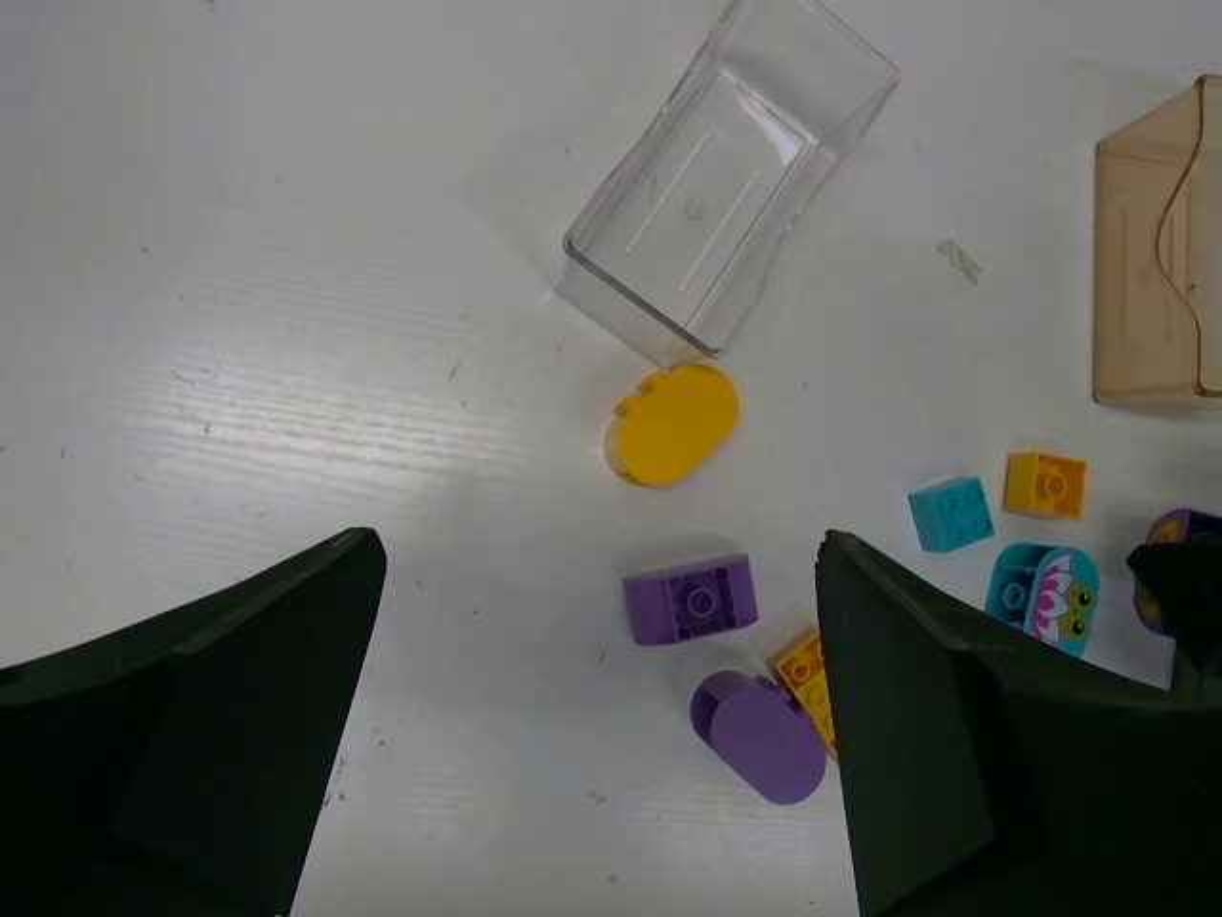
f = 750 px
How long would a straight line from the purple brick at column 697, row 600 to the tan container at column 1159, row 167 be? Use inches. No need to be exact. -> 13
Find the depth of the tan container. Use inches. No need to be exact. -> 16
